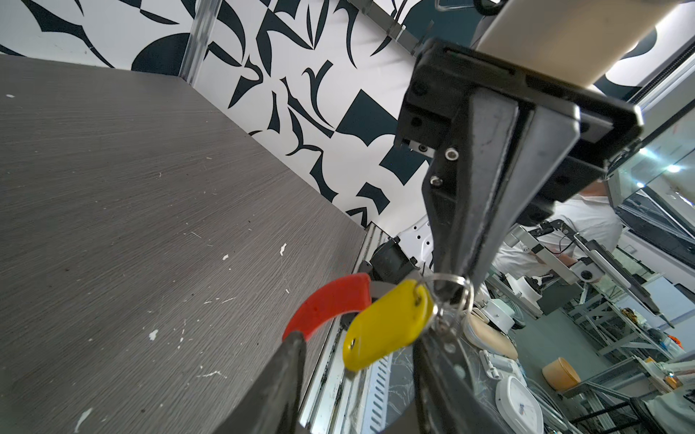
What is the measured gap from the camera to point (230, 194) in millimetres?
505

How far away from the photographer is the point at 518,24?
0.097 metres

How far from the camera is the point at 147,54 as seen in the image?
0.639 m

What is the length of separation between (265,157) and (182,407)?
0.561m

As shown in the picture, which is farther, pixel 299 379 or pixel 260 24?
pixel 260 24

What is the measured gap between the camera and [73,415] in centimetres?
20.7

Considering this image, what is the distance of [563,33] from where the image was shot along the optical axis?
0.306 ft

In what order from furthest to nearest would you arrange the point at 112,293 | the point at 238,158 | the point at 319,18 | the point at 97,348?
the point at 319,18 → the point at 238,158 → the point at 112,293 → the point at 97,348

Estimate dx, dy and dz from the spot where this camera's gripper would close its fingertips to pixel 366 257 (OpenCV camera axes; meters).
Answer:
(0.028, 0.074, 0.554)

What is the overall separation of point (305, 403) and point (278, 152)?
2.171 ft

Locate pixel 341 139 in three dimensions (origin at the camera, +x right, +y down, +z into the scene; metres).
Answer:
(-0.044, -0.196, 0.742)

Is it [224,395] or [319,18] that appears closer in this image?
[224,395]

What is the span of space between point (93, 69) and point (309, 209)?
53.6 centimetres

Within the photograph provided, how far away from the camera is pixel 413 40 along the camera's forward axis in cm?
59.7

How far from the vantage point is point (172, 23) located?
64.9 centimetres

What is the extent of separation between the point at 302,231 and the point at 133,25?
2.004ft

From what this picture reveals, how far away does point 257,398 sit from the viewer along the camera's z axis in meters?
0.064

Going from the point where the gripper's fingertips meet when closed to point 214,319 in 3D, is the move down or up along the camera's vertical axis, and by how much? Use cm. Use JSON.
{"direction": "down", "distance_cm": 8.8}

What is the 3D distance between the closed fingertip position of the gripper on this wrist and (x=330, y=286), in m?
0.043

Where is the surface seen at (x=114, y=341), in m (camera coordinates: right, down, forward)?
(-0.252, 0.130, 0.252)

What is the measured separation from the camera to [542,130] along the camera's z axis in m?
0.094

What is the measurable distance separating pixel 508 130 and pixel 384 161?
25.55 inches

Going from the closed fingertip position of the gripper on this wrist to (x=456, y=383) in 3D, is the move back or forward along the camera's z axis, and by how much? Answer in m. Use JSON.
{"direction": "back", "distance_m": 0.032}

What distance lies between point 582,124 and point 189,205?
19.87 inches

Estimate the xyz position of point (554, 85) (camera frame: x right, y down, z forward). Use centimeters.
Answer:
(8.8, -5.1, 10.8)

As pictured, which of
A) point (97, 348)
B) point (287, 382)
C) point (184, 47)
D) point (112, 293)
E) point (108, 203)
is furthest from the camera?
point (184, 47)

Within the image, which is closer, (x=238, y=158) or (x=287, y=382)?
(x=287, y=382)
